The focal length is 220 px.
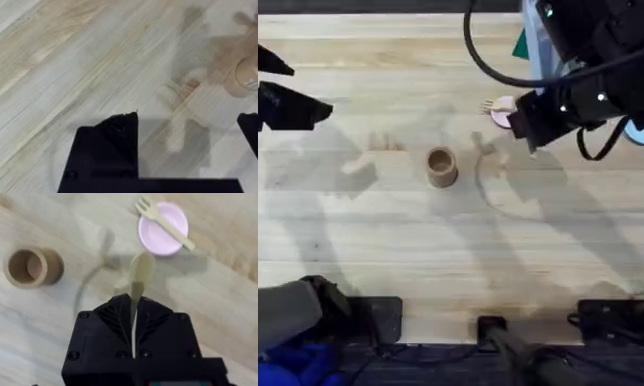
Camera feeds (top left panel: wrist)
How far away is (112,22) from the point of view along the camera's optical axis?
1.363 feet

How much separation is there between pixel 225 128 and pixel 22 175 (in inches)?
13.78

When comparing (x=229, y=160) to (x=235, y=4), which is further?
(x=235, y=4)

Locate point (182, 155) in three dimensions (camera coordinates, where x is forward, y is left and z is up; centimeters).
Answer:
(36.9, -9.2, -10.0)

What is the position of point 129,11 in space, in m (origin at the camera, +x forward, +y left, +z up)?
(0.420, 0.000, 0.161)

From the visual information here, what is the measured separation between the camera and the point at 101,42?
1.338 ft

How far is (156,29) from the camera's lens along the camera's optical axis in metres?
0.413

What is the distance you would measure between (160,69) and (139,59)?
0.044m

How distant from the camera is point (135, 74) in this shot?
15.61 inches

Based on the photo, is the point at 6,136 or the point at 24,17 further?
the point at 24,17

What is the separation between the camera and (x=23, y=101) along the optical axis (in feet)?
1.270

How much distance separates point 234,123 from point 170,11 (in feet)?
0.786

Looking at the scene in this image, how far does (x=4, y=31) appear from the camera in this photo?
41.2 cm

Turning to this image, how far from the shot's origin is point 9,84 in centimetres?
39.3

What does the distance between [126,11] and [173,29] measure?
0.095 metres

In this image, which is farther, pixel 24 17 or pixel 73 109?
pixel 24 17

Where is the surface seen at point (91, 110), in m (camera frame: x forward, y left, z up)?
(0.384, 0.065, -0.024)

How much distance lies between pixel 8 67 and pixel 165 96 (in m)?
0.282

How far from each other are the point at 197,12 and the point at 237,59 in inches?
4.58

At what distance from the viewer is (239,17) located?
0.418 meters

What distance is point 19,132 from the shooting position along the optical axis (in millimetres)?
376
